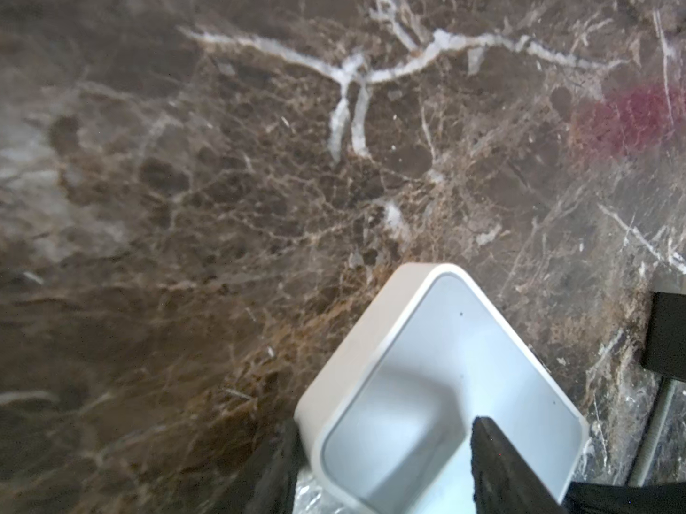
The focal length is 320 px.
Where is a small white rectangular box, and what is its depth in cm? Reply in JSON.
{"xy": [431, 364], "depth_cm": 9.4}
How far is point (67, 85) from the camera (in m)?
0.073
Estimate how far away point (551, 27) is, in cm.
15.3
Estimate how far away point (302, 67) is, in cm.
9.8
